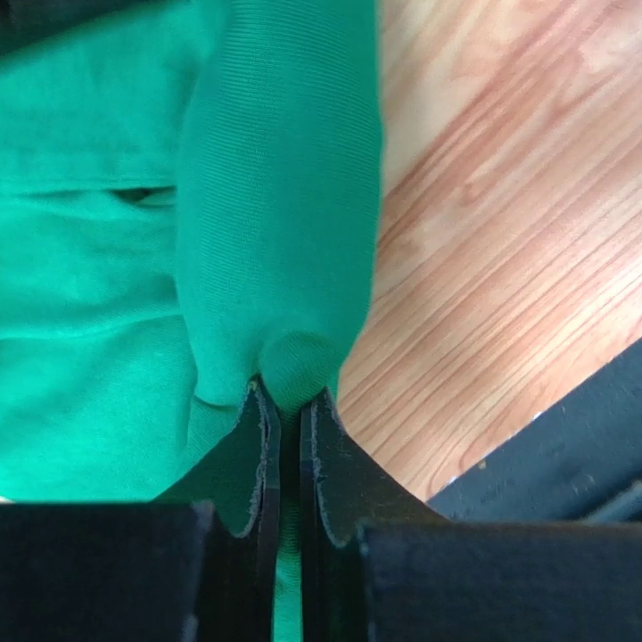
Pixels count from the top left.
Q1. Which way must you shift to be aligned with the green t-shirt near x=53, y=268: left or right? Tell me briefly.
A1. My answer: left.

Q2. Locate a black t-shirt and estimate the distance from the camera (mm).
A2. I don't see the black t-shirt anywhere in the frame.

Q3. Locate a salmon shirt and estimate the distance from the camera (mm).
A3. I can't see the salmon shirt here.

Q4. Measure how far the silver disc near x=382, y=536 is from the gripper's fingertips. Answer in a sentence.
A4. This image doesn't seem to have a silver disc in it.

